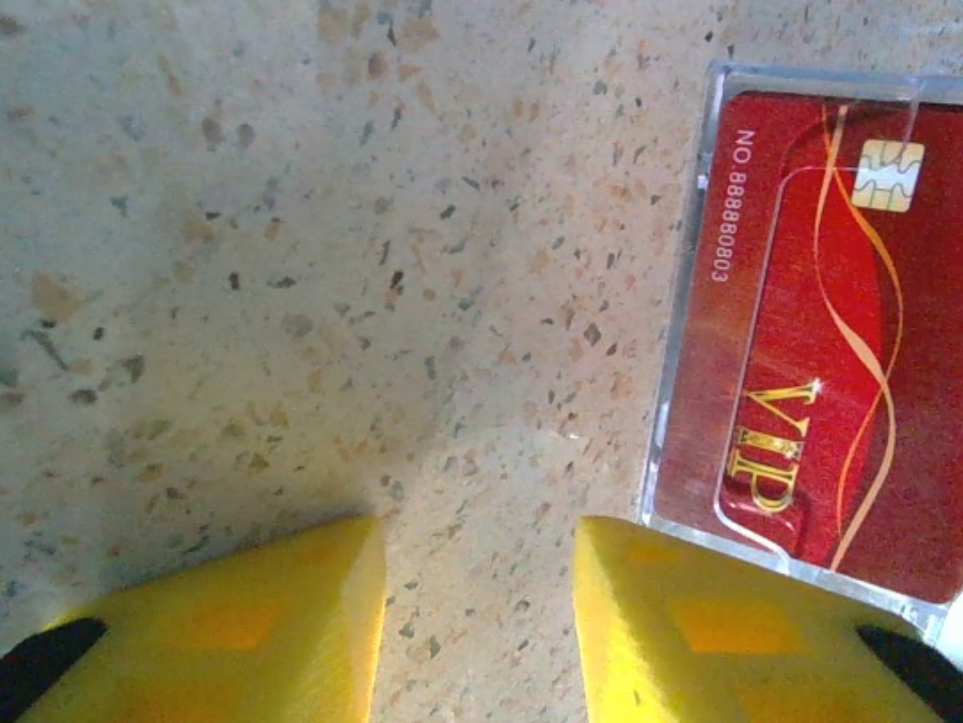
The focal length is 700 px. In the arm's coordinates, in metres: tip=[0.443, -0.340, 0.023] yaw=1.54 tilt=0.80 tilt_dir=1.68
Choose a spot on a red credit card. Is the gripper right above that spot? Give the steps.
Red credit card: at (857, 362)
Going straight down, the gripper lands at: (428, 514)
Offset right in the picture ≈ 0.071 m
Offset up in the picture ≈ 0.011 m
Picture right, in the arm's axes = (cos(yaw), sin(yaw)) = (cos(1.54), sin(1.54)) = (0.031, 1.000)
Picture up, in the arm's axes = (-sin(yaw), cos(yaw)) = (-1.000, 0.031)
Move = offset right × picture right + offset up × picture up = 0.071 × (0.031, 1.000) + 0.011 × (-1.000, 0.031) = (-0.009, 0.071) m
New position = tip + move = (0.443, -0.340) + (-0.009, 0.071) = (0.434, -0.269) m
Distance to move = √((-0.009)² + 0.071²) = 0.072 m
Lined up (within 0.02 m)? 0.072 ≥ 0.02, so no
